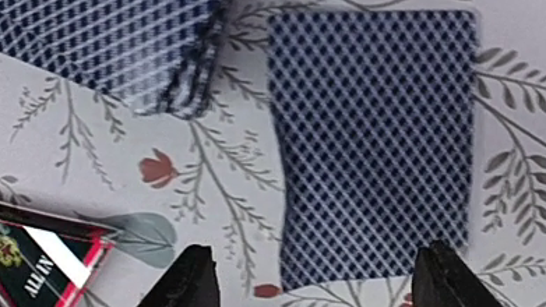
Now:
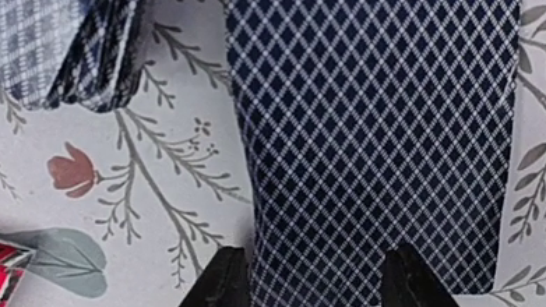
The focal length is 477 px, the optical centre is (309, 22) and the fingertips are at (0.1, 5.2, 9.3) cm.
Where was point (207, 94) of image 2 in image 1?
[254, 113]
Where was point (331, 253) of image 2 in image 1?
[340, 232]
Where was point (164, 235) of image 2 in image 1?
[221, 216]
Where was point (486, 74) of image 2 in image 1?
[452, 102]
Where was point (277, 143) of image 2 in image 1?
[301, 147]
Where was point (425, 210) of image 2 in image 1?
[410, 202]
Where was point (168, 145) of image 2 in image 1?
[227, 149]
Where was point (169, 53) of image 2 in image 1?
[229, 86]
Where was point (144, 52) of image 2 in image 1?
[215, 82]
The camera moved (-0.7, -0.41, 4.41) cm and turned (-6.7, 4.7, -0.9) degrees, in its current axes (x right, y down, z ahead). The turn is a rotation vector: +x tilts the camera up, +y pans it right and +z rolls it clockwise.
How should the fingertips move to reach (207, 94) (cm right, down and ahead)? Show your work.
Same point in image 1: (254, 113)
Lens distortion: small
Without the rotation = (254, 113) rotated by (6.7, -4.7, 0.9) degrees = (214, 56)
Disparity in y = 56 − 94 = -38 px
Pixels from centre = 56 − 22 = 34 px
Depth = (focal length × move down − pixels from centre × move ahead) / disparity = (477 × (-0.41) − 34 × 4.41) / (-38) = (-195.57 − 149.94) / (-38) = -345.51 / (-38) = 9.1 cm
Right of the camera = (x − centre x) × depth / focal length = (207 − 309) × 9.1 / 477 = -1.9 cm
Down from the camera = (y − centre y) × depth / focal length = (94 − 22) × 9.1 / 477 = 1.4 cm
From the fingertips = (right, down, depth) − fingertips = (-1.9, 1.4, 9.1) − (0.1, 5.2, 9.3) = (-2.0, -3.8, -0.2) cm
Between the fingers? no
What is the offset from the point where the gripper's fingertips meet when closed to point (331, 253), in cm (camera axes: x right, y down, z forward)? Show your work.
Same point in image 1: (340, 232)
Lens distortion: large, but it has little effect on this depth
Without the rotation = (340, 232) rotated by (6.7, -4.7, 0.9) degrees = (298, 168)
Disparity in y = 168 − 253 = -85 px
Pixels from centre = 168 − 22 = 146 px
Depth = (focal length × move down − pixels from centre × move ahead) / disparity = (477 × (-0.41) − 146 × 4.41) / (-85) = (-195.57 − 643.86) / (-85) = -839.43 / (-85) = 9.9 cm
Right of the camera ≈ 0.5 cm
Down from the camera ≈ 5.2 cm
From the fingertips = (right, down, depth) − fingertips = (0.5, 5.2, 9.9) − (0.1, 5.2, 9.3) = (0.4, 0.0, 0.6) cm
Between the fingers? maybe
